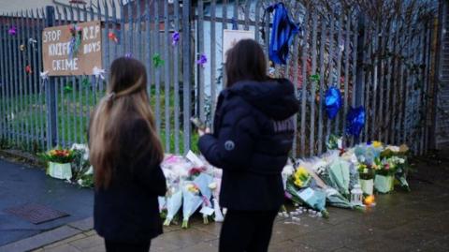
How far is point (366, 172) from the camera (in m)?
6.176
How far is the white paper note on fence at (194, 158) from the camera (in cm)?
551.2
